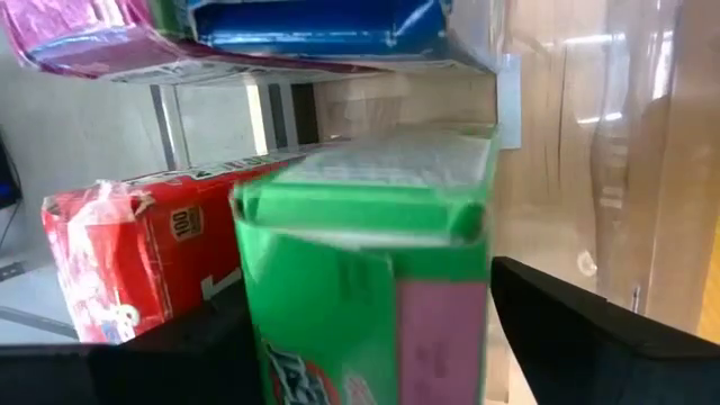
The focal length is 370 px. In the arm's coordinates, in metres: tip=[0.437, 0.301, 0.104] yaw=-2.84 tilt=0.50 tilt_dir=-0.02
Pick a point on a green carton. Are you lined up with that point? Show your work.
Green carton: at (371, 280)
Going straight down, the gripper lands at: (396, 269)
Offset right in the picture ≈ 0.016 m (measured parallel to the ground, though from here the point appears left of the landing spot)
Offset up in the picture ≈ 0.018 m (measured parallel to the ground, though from here the point appears below the landing spot)
Picture right, in the arm's axes = (cos(yaw), sin(yaw)) = (cos(-2.84), sin(-2.84)) = (-0.955, -0.297)
Picture up, in the arm's axes = (-sin(yaw), cos(yaw)) = (0.297, -0.955)
Move = offset right × picture right + offset up × picture up = 0.016 × (-0.955, -0.297) + 0.018 × (0.297, -0.955) = (-0.010, -0.022) m
New position = tip + move = (0.437, 0.301) + (-0.010, -0.022) = (0.427, 0.279) m
Distance to move = √((-0.010)² + (-0.022)²) = 0.024 m
Lined up (within 0.02 m)? 0.024 ≥ 0.02, so no
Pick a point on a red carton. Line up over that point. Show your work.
Red carton: at (124, 259)
Going straight down, the gripper lands at: (396, 269)
Offset right in the picture ≈ -0.031 m
Offset up in the picture ≈ 0.017 m
Picture right, in the arm's axes = (cos(yaw), sin(yaw)) = (cos(-2.84), sin(-2.84)) = (-0.955, -0.297)
Picture up, in the arm's axes = (-sin(yaw), cos(yaw)) = (0.297, -0.955)
Move = offset right × picture right + offset up × picture up = -0.031 × (-0.955, -0.297) + 0.017 × (0.297, -0.955) = (0.035, -0.007) m
New position = tip + move = (0.437, 0.301) + (0.035, -0.007) = (0.472, 0.294) m
Distance to move = √(0.035² + (-0.007)²) = 0.036 m
Lined up to begin with (within 0.02 m)? 0.036 ≥ 0.02, so no
